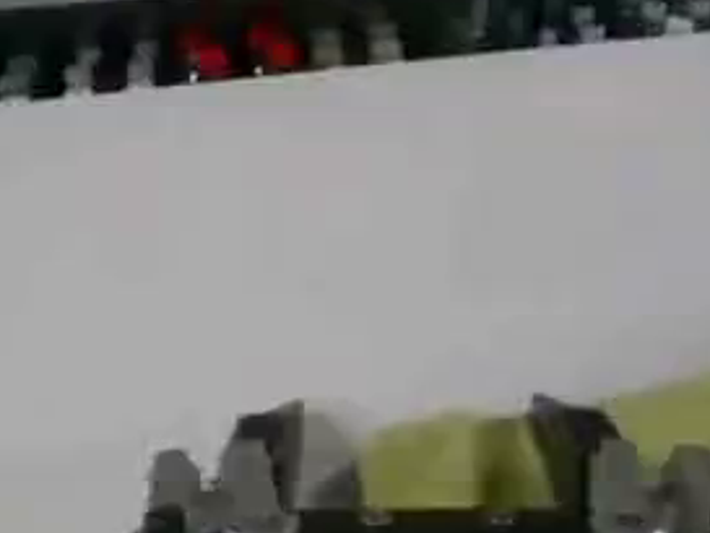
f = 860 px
Do you think the point at x=602, y=37 or the point at x=407, y=344 is closer to the camera?
=> The point at x=407, y=344.
Do you think the point at x=583, y=399 or the point at x=209, y=24 is closer to the camera?
=> The point at x=583, y=399.
Do you think the point at x=183, y=297 or the point at x=430, y=154 is closer to the camera?
=> The point at x=183, y=297.
